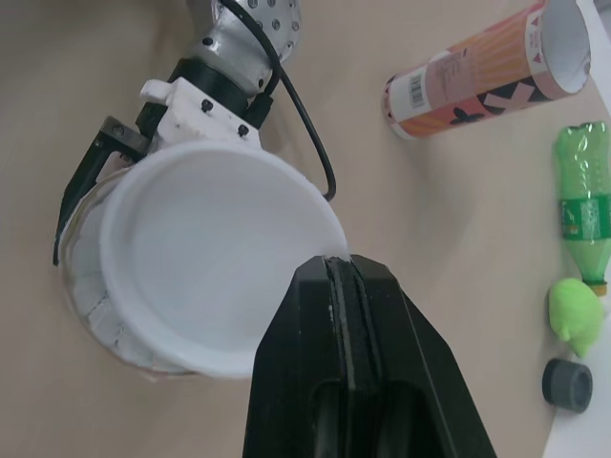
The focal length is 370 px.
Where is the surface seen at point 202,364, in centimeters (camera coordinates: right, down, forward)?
(-2.9, 3.7, 10.4)

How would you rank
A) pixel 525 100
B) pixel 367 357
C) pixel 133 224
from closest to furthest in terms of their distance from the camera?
pixel 367 357, pixel 133 224, pixel 525 100

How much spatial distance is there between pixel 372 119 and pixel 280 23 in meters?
0.147

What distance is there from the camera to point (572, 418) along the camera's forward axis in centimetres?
50.6

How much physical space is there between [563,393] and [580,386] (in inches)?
1.19

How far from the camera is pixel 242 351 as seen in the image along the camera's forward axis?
10.8cm

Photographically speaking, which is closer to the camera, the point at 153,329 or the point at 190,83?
the point at 153,329

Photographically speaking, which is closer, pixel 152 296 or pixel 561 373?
pixel 152 296

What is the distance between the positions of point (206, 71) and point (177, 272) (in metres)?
0.145

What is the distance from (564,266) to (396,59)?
15.84 inches

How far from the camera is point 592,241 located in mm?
493

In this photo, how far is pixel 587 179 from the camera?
492mm

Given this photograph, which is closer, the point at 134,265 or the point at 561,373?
the point at 134,265

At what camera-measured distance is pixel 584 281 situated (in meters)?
0.527

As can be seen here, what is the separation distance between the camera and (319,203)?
4.02 inches

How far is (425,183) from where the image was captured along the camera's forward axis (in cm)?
38.1

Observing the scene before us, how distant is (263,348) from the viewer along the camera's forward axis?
0.063 m

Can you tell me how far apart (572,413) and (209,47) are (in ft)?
2.056

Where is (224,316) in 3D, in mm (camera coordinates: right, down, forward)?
(-24, 24, 109)

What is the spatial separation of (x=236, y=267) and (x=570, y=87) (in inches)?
10.73

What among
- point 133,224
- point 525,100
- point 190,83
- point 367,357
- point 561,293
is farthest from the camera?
point 561,293

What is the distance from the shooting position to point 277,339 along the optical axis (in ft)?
0.210

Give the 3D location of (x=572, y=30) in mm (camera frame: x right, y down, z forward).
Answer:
(177, -136, 245)
